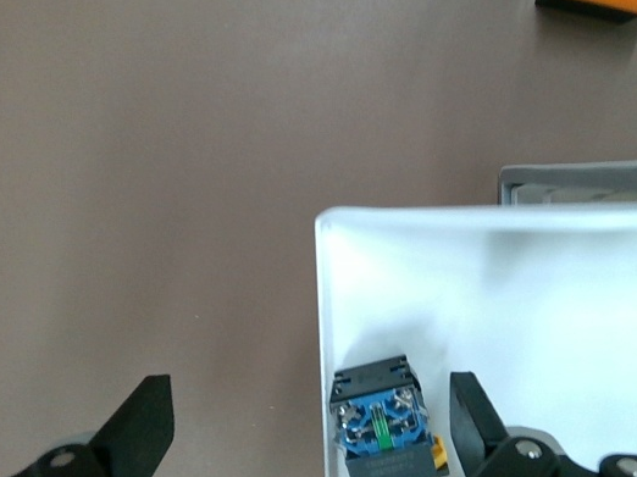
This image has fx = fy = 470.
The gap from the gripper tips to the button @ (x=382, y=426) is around 3cm.
